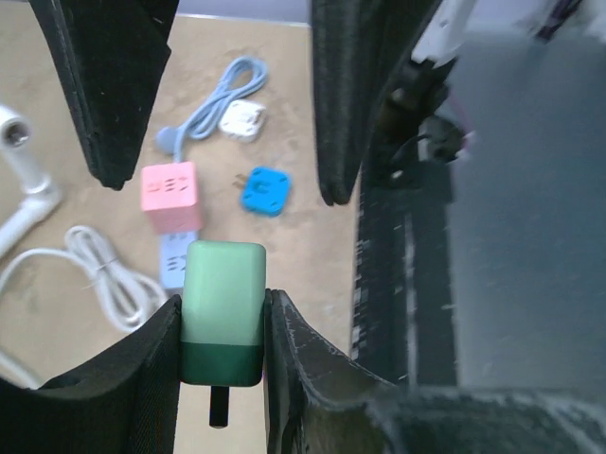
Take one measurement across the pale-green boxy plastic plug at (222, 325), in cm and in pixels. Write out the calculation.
Real size ≈ 6.2 cm
Endpoints: (219, 427), (225, 242)
Size in the image = sqrt((225 - 219)^2 + (427 - 242)^2) = 185 px
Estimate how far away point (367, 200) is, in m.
0.539
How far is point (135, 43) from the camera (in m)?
0.122
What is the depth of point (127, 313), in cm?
44.2
